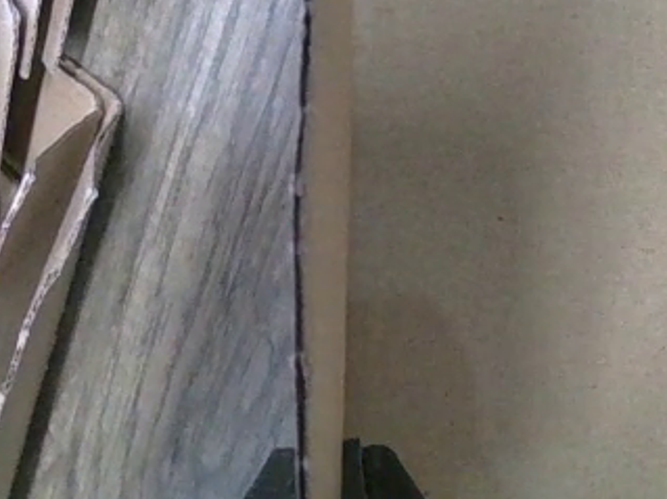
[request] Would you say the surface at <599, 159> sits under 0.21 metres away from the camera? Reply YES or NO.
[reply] YES.
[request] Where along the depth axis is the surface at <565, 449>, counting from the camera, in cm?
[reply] It's about 16.3 centimetres away.
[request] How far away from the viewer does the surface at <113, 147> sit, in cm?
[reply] Its depth is about 24.4 centimetres.
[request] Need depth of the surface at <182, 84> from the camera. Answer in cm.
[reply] Depth: 22.4 centimetres.
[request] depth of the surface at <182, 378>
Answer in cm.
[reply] It's about 23.8 centimetres away.
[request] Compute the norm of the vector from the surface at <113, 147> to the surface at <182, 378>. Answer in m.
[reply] Estimated: 0.072 metres.
